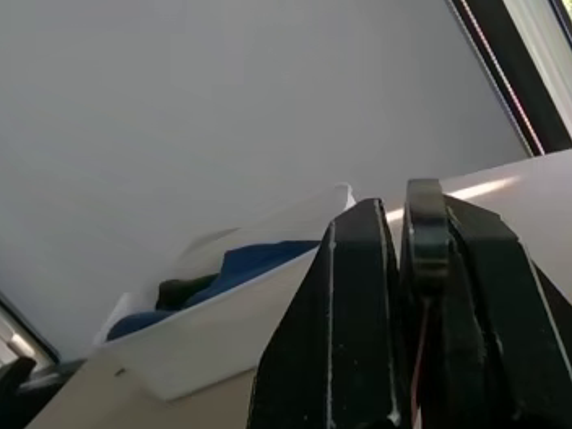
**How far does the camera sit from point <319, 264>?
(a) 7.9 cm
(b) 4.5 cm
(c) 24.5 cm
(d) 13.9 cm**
a

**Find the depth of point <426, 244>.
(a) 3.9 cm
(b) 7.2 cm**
b

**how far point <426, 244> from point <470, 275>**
0.7 cm

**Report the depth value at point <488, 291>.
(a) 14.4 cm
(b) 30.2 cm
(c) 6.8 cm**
c

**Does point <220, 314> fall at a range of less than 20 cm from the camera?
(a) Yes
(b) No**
b

